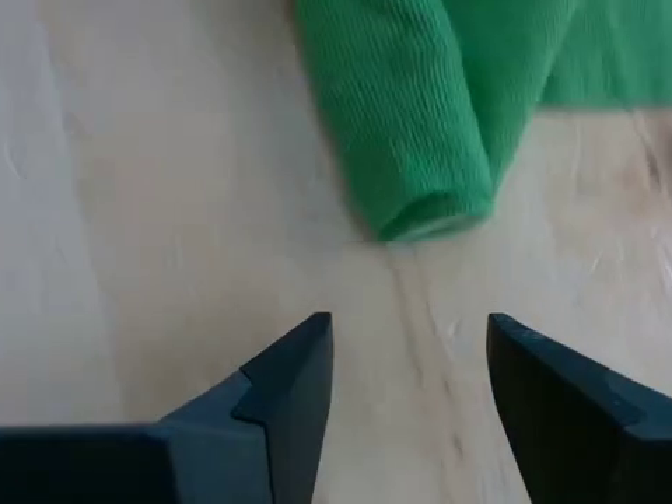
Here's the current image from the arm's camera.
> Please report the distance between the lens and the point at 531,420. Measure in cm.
Approx. 8.0 cm.
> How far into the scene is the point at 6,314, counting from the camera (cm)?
Approx. 12.2 cm.
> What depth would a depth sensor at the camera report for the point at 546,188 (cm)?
Approx. 13.6 cm.
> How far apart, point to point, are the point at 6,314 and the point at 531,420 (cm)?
Approx. 12.9 cm.
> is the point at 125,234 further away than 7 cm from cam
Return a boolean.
True
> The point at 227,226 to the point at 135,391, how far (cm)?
Approx. 5.0 cm.
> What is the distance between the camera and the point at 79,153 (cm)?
Approx. 12.8 cm.
